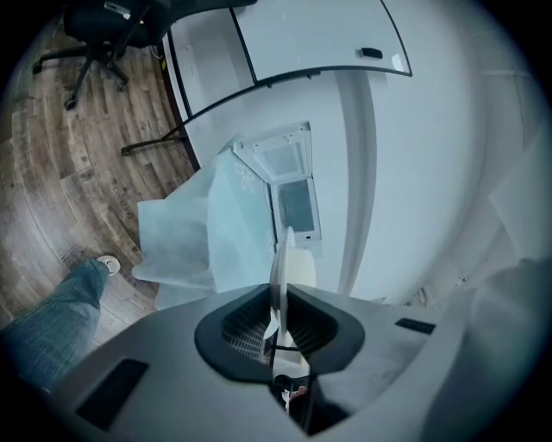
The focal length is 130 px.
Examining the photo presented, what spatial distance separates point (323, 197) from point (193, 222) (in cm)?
103.7

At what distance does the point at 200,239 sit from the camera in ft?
0.859

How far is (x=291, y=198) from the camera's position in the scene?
721mm

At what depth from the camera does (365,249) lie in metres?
1.152

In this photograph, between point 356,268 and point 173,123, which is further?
point 356,268

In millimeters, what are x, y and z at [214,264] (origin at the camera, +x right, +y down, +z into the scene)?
(-132, 95, 260)

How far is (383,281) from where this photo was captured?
1.466 m

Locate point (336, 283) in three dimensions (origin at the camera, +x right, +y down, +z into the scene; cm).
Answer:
(95.4, 97.6, 179.7)

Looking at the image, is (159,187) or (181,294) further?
(159,187)

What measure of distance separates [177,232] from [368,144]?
1192 mm

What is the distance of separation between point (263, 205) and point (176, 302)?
522 millimetres

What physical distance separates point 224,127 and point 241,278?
1.062 meters

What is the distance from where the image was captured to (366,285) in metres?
1.521

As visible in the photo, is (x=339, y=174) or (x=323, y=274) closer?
(x=339, y=174)

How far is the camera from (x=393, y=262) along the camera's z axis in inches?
48.47

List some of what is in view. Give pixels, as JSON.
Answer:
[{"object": "plate", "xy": [280, 277]}]

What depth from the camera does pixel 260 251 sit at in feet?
1.694

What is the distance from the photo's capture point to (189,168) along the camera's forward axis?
1.019 meters
